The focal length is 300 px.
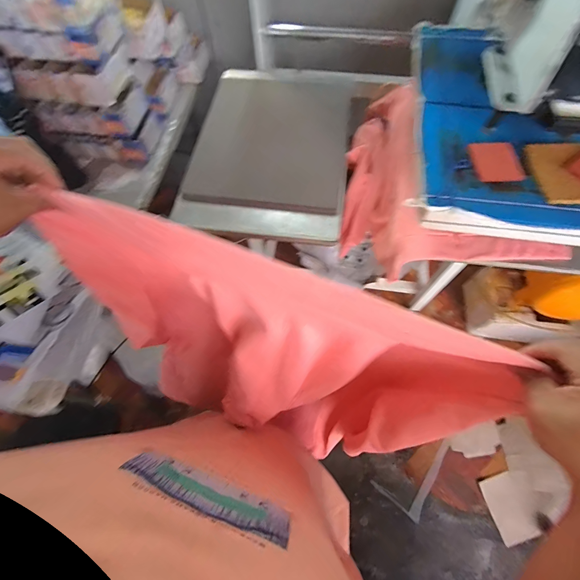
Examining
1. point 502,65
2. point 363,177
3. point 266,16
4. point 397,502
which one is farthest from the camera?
point 397,502

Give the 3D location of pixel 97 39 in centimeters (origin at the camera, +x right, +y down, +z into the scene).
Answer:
(-47.9, -62.3, 75.5)

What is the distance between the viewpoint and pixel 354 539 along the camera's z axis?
1.222 metres

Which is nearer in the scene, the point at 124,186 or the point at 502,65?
the point at 502,65

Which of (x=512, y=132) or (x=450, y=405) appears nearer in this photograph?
(x=450, y=405)

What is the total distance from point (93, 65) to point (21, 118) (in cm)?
22.6

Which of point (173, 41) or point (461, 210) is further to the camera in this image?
point (173, 41)

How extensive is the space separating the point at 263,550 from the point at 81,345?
0.695 m

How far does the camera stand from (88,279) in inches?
16.41

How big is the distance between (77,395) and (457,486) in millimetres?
1447

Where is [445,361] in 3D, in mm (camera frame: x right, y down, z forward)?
(183, 83, 356)

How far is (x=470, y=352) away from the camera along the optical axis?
11.56 inches

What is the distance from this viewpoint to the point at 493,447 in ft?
4.259

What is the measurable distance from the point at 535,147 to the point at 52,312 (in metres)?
1.060

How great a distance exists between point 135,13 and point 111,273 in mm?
865

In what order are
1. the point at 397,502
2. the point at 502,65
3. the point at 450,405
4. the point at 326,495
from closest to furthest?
1. the point at 450,405
2. the point at 326,495
3. the point at 502,65
4. the point at 397,502

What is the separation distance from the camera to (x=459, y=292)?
64.13 inches

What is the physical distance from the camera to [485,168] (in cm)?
57.4

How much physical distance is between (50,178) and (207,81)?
109.0cm

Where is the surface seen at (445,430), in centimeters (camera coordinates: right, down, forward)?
(19.0, 17.2, 37.1)

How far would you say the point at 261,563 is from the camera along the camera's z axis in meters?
0.199

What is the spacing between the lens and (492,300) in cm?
140.4

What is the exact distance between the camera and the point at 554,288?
46.68 inches
